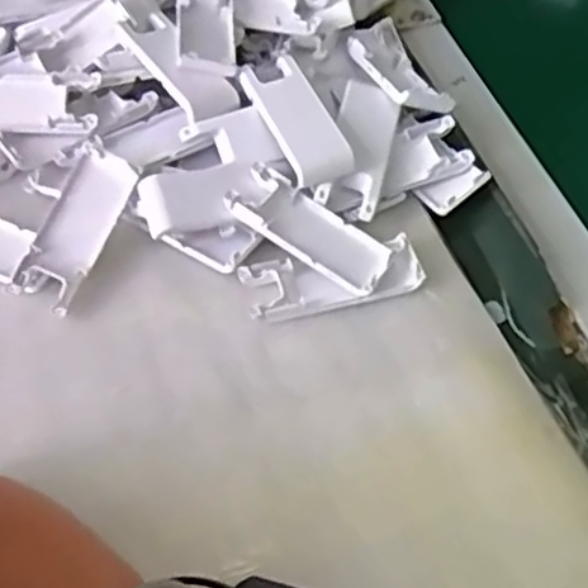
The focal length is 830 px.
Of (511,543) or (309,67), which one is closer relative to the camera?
(511,543)

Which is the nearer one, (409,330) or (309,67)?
(409,330)

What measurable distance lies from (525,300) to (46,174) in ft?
1.005

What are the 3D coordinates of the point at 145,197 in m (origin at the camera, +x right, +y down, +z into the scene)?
(-0.090, -0.059, 0.505)

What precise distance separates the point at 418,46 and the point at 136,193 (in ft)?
0.900

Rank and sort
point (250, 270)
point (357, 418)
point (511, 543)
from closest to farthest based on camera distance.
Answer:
point (511, 543) < point (357, 418) < point (250, 270)

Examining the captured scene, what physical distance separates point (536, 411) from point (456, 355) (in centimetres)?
5.1

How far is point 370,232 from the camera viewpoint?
0.519 metres

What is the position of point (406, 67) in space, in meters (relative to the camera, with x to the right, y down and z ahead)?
(0.079, -0.160, 0.596)

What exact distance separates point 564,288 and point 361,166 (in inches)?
5.57

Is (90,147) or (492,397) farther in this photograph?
(90,147)

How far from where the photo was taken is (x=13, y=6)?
1.924ft

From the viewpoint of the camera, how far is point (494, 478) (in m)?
0.413

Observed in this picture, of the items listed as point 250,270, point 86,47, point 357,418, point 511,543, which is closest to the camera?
point 511,543

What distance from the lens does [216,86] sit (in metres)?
0.535

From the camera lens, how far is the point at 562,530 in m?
0.402

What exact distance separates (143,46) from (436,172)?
21.1 cm

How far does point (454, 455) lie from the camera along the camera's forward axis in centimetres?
41.9

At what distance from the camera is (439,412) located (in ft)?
1.426

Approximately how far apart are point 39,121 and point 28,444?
0.216 m

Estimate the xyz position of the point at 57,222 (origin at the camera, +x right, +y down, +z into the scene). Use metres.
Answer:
(-0.139, -0.042, 0.489)

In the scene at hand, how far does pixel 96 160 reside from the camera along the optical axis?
499mm

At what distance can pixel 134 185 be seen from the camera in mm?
501
